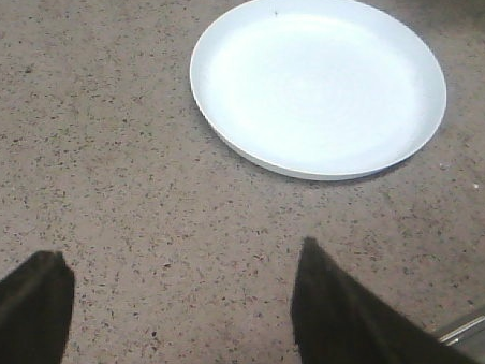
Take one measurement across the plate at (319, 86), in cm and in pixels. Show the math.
Real size ≈ 18.1 cm
Opposite edges: (191, 86), (445, 86)
Size in pixels = 445 − 191 = 254 px
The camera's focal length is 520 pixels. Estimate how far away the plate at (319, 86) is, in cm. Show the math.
Depth = focal length × real size / size in pixels = 520 × 18.1 / 254 = 37.1 cm
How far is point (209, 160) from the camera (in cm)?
36.3
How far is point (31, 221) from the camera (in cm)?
33.7
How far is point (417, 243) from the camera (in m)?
0.326
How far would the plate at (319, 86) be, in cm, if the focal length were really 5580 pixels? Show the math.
Depth = focal length × real size / size in pixels = 5580 × 18.1 / 254 = 397.6 cm
